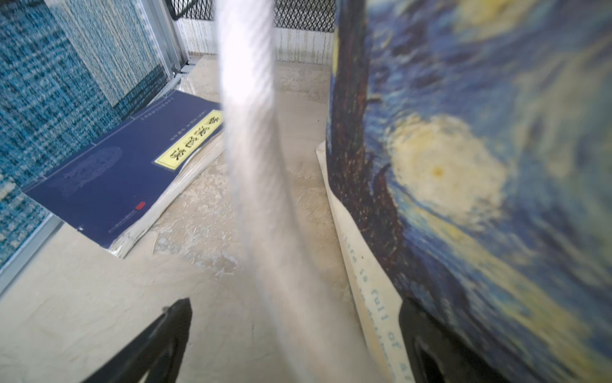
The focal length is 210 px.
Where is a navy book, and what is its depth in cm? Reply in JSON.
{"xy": [115, 172], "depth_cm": 20.8}
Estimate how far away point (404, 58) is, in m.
0.060
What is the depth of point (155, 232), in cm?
18.4
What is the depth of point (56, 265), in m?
0.166
